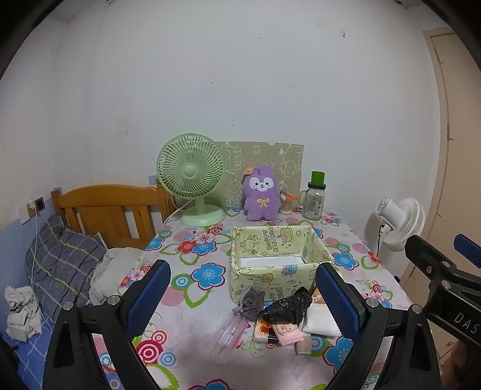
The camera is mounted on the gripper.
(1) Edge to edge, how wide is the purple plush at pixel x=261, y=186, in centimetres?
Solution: 12.8
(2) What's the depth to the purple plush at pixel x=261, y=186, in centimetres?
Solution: 68.8
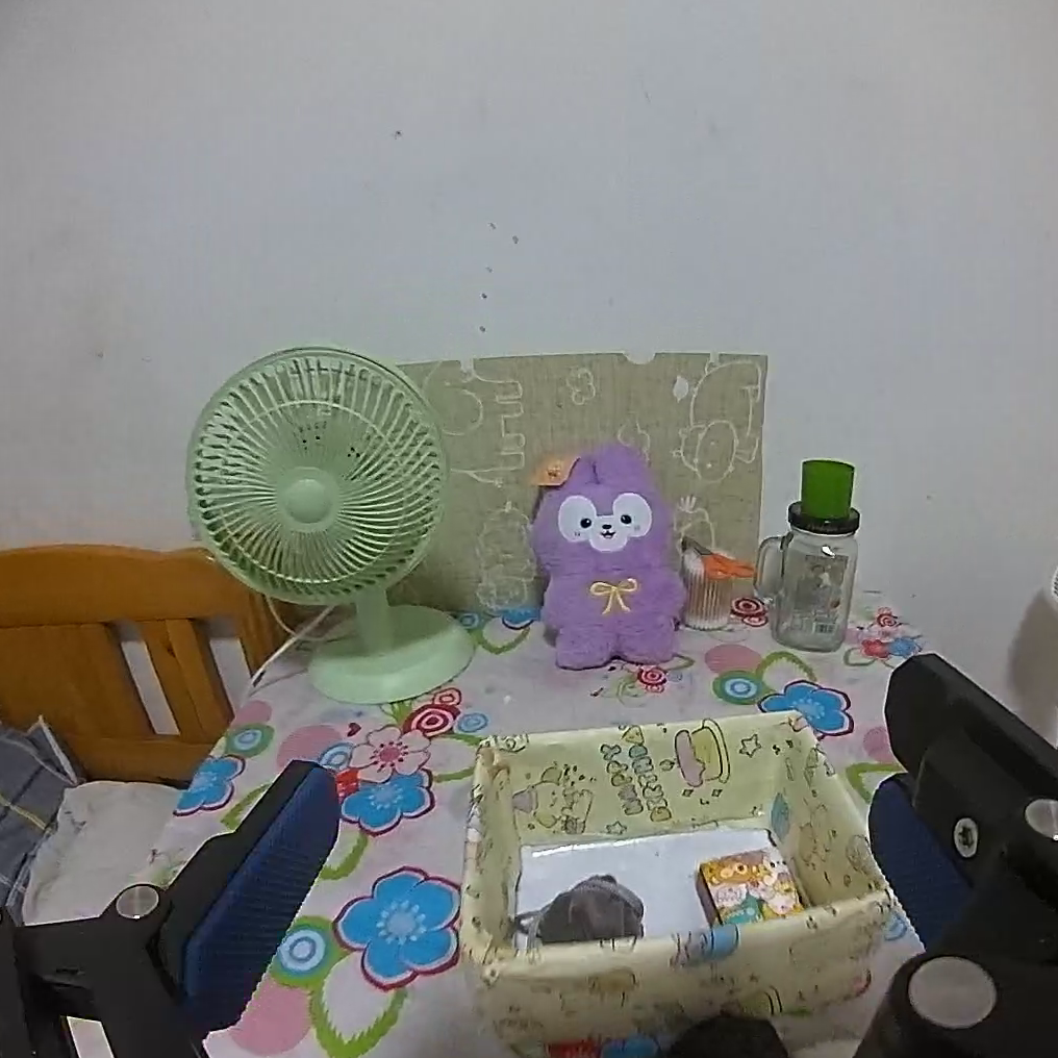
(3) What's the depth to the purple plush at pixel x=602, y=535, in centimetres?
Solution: 60.8
